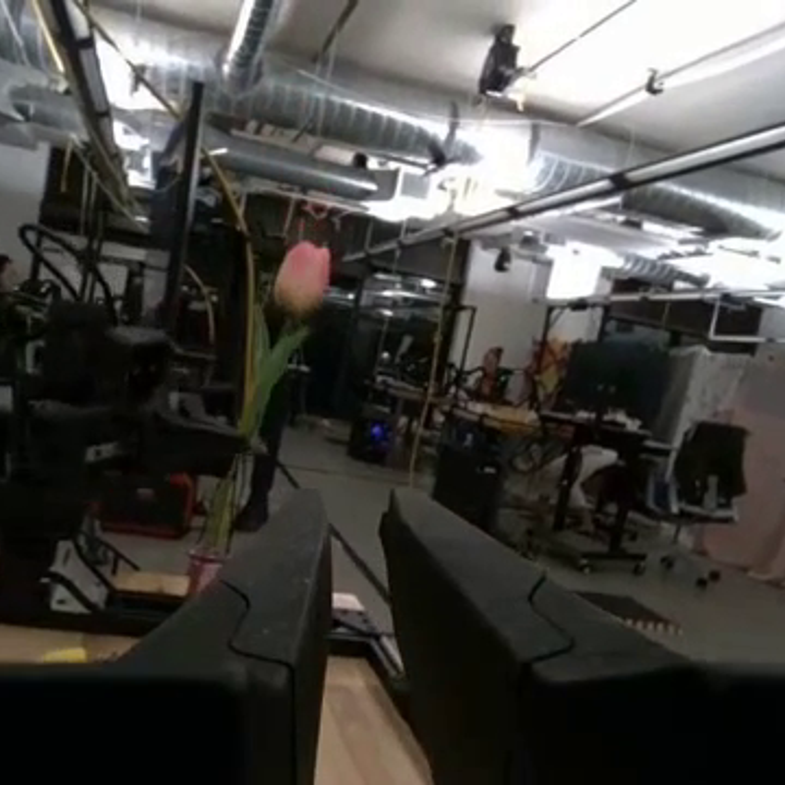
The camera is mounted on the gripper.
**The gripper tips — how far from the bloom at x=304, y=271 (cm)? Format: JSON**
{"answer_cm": 38}

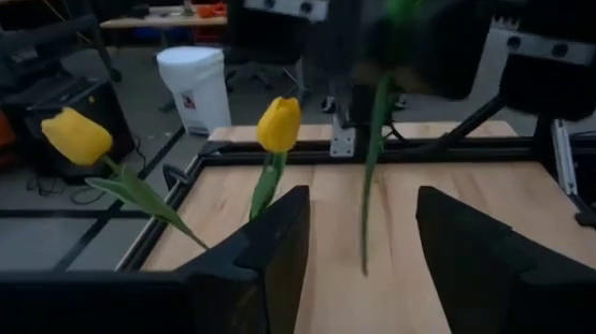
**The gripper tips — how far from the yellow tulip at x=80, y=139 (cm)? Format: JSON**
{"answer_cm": 27}

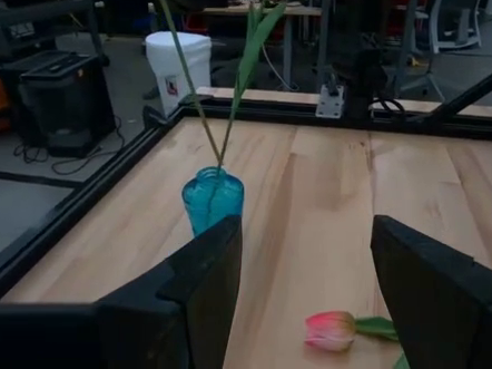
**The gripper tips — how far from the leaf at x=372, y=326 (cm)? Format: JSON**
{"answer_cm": 28}

